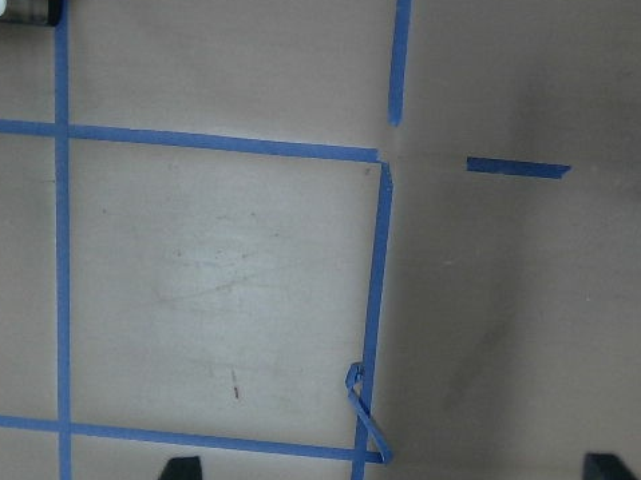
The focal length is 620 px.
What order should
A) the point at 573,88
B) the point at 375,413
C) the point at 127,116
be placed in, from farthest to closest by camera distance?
the point at 375,413 > the point at 127,116 > the point at 573,88

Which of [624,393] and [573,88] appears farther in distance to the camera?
[624,393]

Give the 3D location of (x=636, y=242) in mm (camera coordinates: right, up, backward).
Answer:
(229, -2, -439)

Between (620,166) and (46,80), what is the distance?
0.414 meters

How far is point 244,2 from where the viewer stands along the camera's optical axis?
429 mm

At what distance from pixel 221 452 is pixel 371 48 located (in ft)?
1.093

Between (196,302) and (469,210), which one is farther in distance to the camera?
(196,302)

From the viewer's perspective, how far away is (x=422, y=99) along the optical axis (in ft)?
1.418

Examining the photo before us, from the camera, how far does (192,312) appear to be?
1.575ft

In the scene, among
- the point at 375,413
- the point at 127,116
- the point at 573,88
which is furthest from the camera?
the point at 375,413

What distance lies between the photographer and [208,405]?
1.624ft

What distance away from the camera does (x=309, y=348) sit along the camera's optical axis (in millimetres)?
478

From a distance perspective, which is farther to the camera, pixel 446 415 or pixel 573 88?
pixel 446 415

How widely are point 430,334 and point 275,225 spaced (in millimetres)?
144

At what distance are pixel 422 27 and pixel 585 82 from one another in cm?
11.9

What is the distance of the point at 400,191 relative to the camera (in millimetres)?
447

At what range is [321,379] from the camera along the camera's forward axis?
18.99 inches

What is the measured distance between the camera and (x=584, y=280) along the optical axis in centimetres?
44.8

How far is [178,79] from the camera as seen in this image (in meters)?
0.444

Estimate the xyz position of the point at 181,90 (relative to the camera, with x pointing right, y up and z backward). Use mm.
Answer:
(-99, 107, -446)

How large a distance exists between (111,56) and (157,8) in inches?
1.86

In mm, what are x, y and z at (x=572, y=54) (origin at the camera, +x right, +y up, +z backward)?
(173, 128, -417)

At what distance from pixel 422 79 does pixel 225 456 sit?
33.1cm
